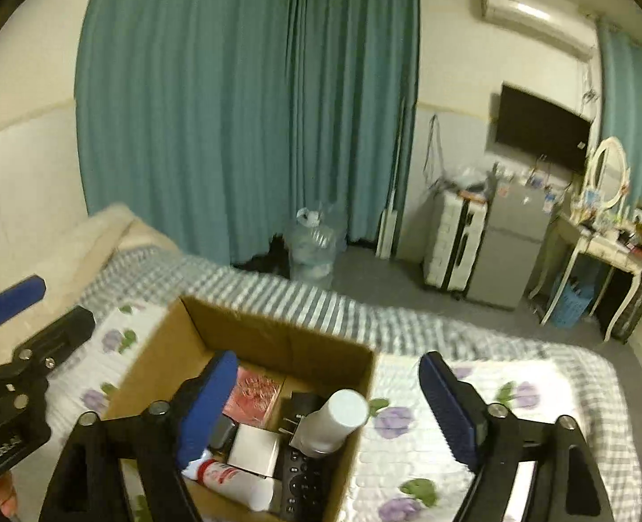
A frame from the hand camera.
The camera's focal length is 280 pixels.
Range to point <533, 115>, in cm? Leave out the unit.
118
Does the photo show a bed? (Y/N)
Y
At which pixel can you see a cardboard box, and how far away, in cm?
<258, 331>, 28 cm
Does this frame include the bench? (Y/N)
N
